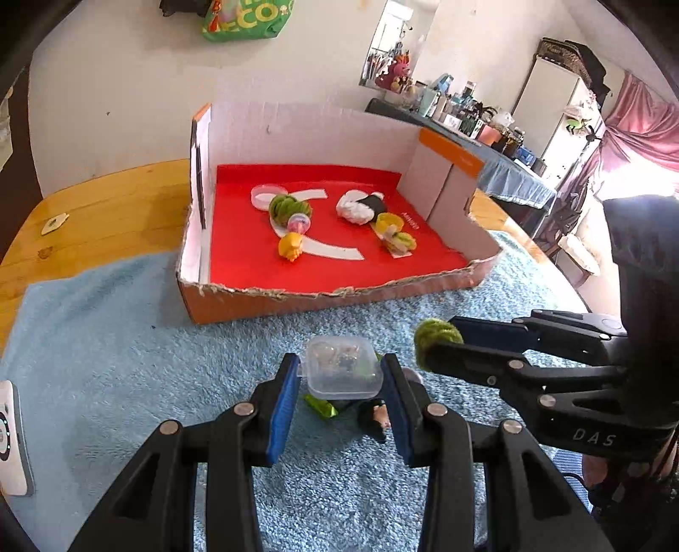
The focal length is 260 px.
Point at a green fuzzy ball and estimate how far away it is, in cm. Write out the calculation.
Location: (432, 330)
Edges: (415, 354), (452, 324)
Span in pixels = √((452 − 415)² + (354 − 324)²) = 48 px
Real span ≈ 2.6 cm
Depth = focal length × real span / span in pixels = 260 × 2.6 / 48 = 14.1 cm
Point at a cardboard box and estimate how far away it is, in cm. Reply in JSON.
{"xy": [435, 173], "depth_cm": 29.5}
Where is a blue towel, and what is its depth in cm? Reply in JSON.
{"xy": [340, 493], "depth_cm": 11.7}
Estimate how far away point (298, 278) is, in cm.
20.4
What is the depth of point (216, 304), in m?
0.144
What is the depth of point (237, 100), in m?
0.863
